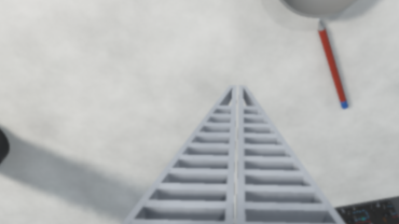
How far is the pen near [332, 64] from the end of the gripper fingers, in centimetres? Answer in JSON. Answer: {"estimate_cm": 18.7}
